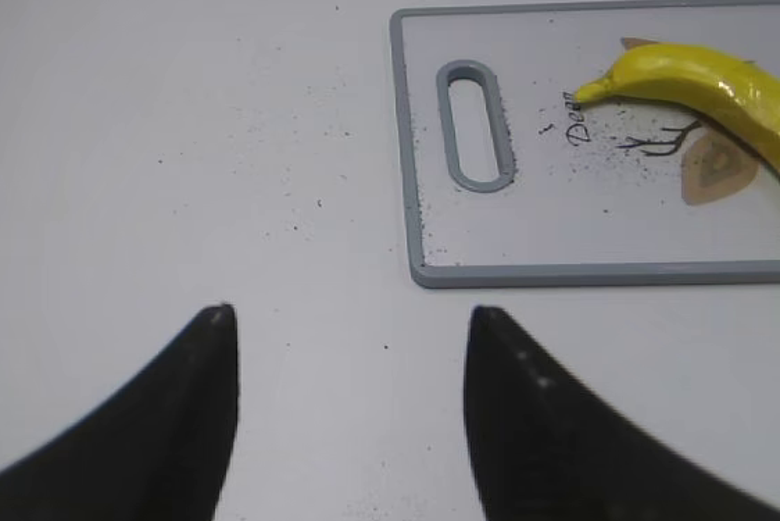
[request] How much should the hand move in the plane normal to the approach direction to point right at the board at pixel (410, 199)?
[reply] right by 0.038m, then down by 0.080m
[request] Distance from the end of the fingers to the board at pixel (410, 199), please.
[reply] 0.284m
